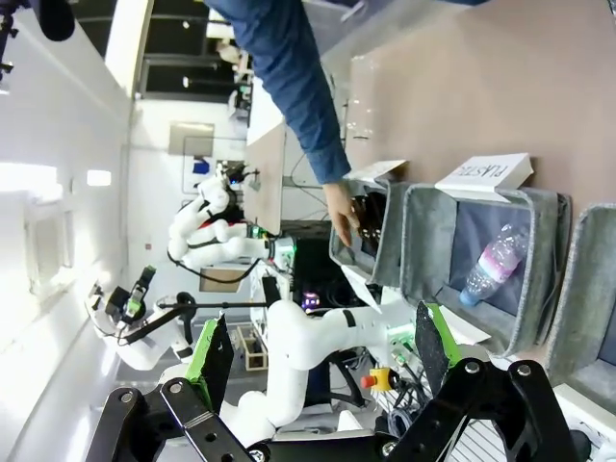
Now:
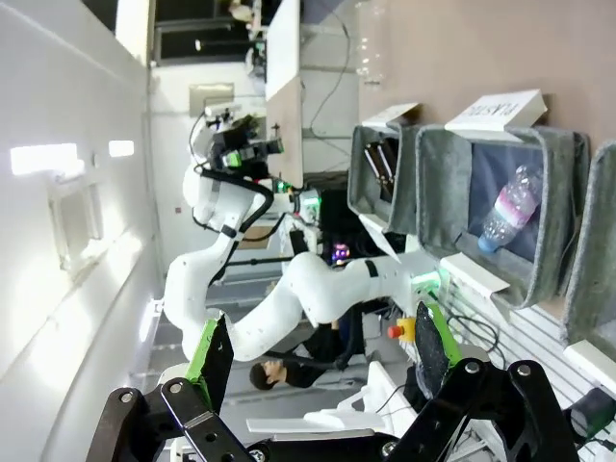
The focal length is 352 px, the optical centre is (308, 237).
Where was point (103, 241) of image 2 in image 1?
[73, 269]
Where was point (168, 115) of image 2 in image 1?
[147, 149]
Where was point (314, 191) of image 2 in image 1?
[289, 238]
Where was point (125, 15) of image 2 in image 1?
[116, 42]
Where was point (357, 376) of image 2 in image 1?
[322, 425]
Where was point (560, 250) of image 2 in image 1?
[541, 303]
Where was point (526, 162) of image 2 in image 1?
[510, 221]
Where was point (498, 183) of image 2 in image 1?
[481, 240]
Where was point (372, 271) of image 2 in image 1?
[350, 321]
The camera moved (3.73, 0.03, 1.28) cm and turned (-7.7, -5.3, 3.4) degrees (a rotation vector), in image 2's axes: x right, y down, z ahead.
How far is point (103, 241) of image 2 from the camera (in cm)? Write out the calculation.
In image 1: (73, 269)
Lens distortion: too large to triangulate
Estimated depth ≈ 300.0 cm
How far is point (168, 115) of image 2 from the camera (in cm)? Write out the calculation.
In image 1: (147, 149)
Lens distortion: too large to triangulate
Estimated depth ≈ 485.9 cm
